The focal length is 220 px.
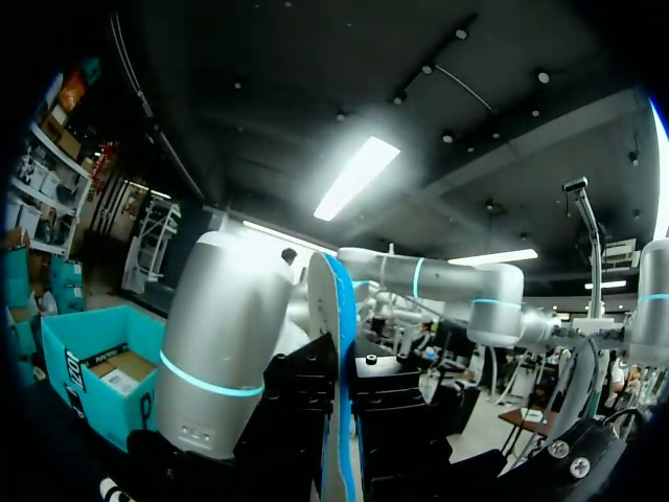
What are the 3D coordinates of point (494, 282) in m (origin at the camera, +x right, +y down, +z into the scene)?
(0.327, 0.054, 0.385)

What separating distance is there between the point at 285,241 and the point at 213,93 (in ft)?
11.11

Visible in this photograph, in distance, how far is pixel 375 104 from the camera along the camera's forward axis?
167.0 centimetres

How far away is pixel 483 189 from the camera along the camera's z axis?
2.26m

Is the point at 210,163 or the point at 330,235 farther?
the point at 330,235

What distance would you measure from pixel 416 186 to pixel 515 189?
1.33m

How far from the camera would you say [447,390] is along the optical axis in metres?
1.59

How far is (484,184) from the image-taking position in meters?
2.16

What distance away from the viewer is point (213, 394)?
114 mm

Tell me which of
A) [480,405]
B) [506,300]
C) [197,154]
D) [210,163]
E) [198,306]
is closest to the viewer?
[198,306]

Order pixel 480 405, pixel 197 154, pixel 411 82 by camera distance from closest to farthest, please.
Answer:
pixel 411 82, pixel 480 405, pixel 197 154

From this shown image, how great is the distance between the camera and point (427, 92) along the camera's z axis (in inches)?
53.87

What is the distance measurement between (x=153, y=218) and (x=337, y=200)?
334.3 centimetres

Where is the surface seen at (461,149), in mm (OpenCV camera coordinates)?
(1219, -1097, 1797)

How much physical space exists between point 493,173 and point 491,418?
9.802 ft

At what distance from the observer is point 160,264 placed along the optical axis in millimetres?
2709

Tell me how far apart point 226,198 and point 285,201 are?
146.1cm

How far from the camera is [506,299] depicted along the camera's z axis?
0.36 m

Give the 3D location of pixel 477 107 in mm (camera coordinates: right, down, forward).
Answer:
(1167, -1288, 1290)

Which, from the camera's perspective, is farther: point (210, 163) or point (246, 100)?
point (210, 163)

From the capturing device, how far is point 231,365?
0.13 m

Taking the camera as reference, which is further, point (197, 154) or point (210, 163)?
point (210, 163)

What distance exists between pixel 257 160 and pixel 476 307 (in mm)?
3386
